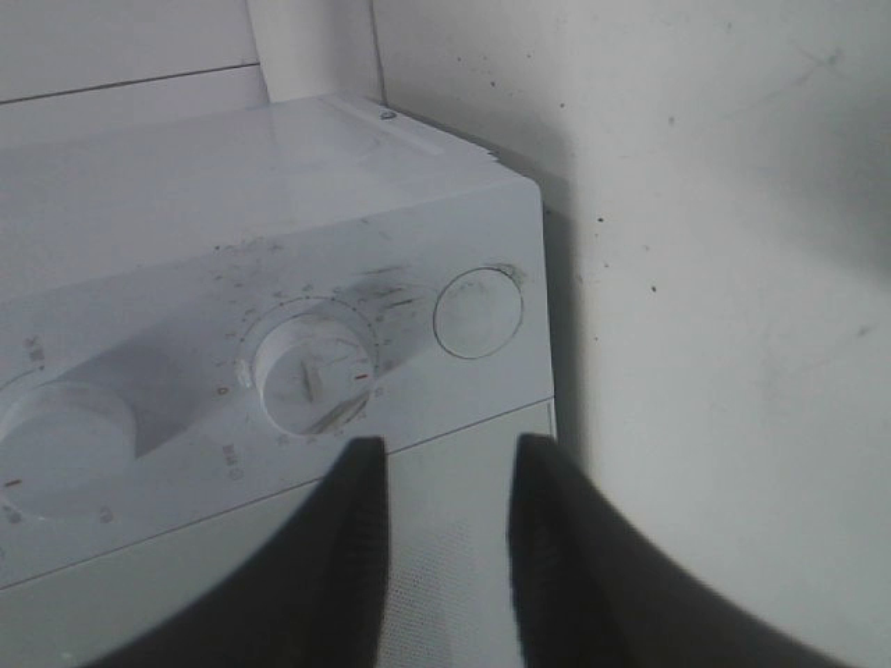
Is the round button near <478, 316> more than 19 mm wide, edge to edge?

Yes.

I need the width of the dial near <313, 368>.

3.5 cm.

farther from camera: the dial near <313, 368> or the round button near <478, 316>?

The round button.

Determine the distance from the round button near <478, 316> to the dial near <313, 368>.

6.5 cm.

